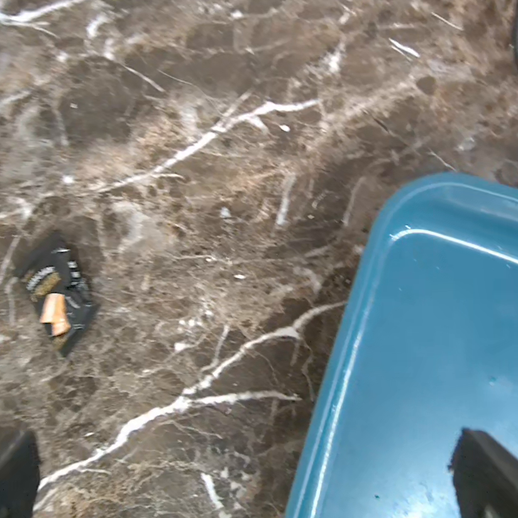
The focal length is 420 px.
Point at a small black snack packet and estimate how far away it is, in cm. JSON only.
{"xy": [48, 272], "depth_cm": 32.8}
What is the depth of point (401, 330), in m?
0.32
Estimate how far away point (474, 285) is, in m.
0.32
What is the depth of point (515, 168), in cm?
33.4
